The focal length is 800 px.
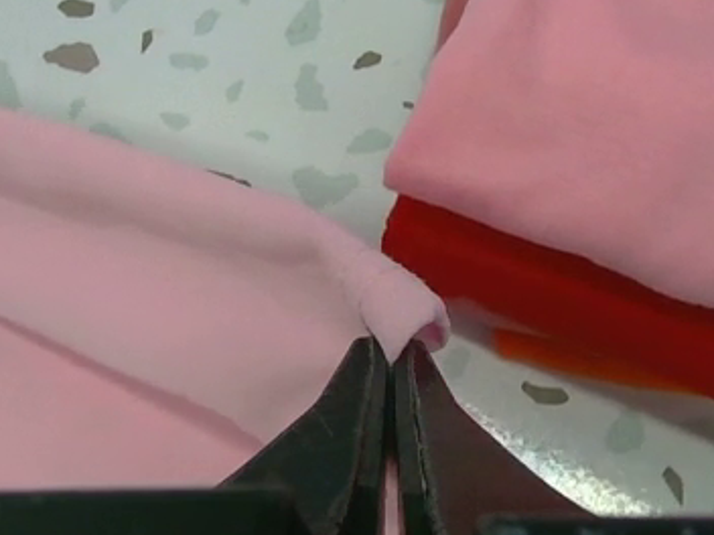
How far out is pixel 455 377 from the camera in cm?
24.3

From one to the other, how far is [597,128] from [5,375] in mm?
195

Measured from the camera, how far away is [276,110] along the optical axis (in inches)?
10.85

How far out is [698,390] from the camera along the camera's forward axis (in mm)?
197

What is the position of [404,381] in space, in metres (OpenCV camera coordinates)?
(0.007, 0.017, 0.119)

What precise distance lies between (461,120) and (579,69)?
0.03 metres

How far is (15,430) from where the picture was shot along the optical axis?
0.828ft

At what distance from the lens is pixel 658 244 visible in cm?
17.3

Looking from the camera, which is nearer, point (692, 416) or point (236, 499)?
point (236, 499)

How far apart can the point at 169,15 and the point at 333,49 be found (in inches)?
2.45

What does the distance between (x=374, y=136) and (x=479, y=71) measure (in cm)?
8.7

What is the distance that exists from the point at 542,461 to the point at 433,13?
15.7cm

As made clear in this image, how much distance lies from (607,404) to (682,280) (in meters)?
0.07

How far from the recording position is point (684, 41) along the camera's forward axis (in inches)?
7.21

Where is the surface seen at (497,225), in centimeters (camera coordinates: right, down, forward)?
(3.4, -1.0, 18.8)

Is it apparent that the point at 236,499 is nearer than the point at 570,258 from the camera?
Yes

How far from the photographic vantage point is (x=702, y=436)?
23.0 centimetres

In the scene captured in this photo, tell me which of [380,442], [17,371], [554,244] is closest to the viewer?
[380,442]

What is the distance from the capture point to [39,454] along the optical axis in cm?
24.9

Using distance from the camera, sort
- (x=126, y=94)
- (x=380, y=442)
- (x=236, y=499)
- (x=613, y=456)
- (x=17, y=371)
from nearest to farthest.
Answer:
1. (x=236, y=499)
2. (x=380, y=442)
3. (x=613, y=456)
4. (x=17, y=371)
5. (x=126, y=94)

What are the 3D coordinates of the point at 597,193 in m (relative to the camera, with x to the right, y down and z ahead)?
(0.054, -0.017, 0.176)

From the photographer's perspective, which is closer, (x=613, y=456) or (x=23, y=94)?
(x=613, y=456)

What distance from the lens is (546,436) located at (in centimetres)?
23.5
